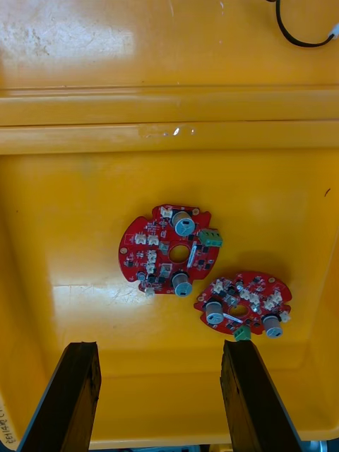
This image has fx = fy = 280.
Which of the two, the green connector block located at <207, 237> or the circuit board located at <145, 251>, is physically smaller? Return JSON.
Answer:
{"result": "green connector block"}
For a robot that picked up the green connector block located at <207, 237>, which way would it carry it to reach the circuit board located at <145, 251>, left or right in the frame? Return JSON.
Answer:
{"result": "left"}
